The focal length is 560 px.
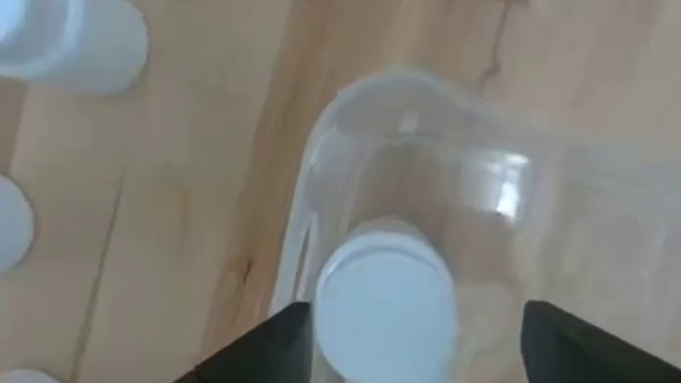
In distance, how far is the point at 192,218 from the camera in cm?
21.4

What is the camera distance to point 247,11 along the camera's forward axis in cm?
21.0

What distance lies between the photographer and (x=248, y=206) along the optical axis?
21.3 centimetres

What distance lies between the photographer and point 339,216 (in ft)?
0.695

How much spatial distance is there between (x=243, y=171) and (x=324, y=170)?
3.0 cm

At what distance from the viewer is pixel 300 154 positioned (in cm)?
21.2

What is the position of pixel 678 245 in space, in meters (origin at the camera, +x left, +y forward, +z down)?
(-0.130, 0.207, 0.021)

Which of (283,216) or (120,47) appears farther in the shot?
(283,216)

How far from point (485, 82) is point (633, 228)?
0.080 metres

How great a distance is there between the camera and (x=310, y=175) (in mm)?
212

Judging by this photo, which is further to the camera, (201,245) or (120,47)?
(201,245)

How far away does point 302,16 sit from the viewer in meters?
0.210

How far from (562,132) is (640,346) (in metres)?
0.089

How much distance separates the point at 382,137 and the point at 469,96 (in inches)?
1.40

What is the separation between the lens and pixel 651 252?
0.680ft

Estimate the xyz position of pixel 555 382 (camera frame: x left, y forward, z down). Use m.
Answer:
(-0.035, 0.087, 0.031)

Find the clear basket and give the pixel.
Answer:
(503, 188)
